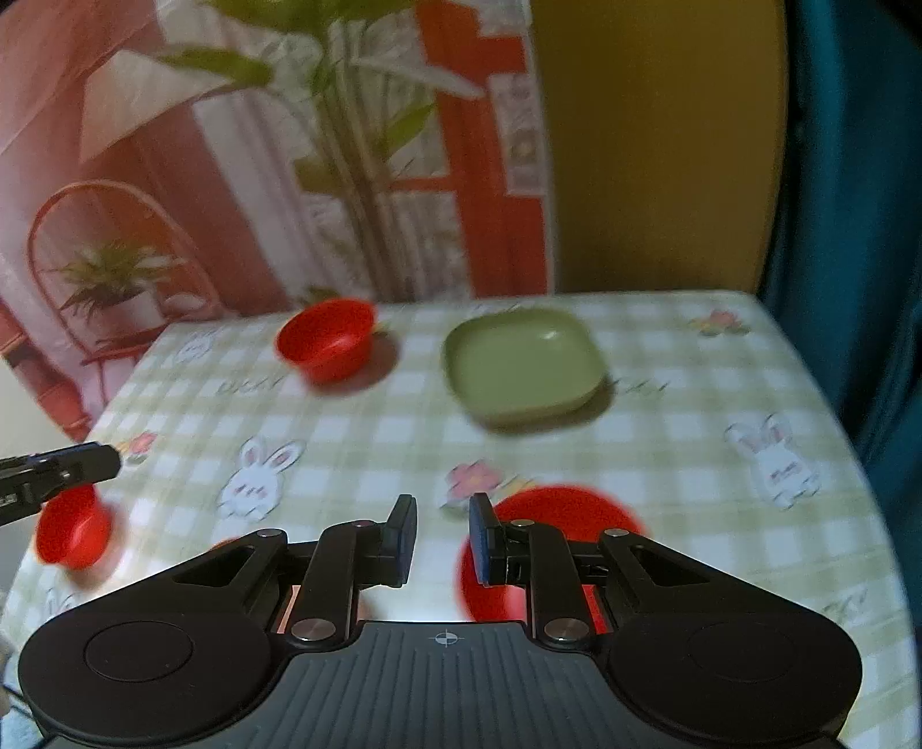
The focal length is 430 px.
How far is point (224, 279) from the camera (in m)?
0.622
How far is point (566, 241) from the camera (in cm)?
51.0
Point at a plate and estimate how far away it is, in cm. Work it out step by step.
Position in the image: (517, 365)
Edges: (447, 380), (597, 349)
Apparent span = √((597 − 447)² + (380 − 349)²) = 153 px
Real span ≈ 15.2 cm
Distance from the camera = focal length × real span / apparent span = 430 × 15.2 / 153 = 42.7 cm
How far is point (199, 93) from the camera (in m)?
0.365
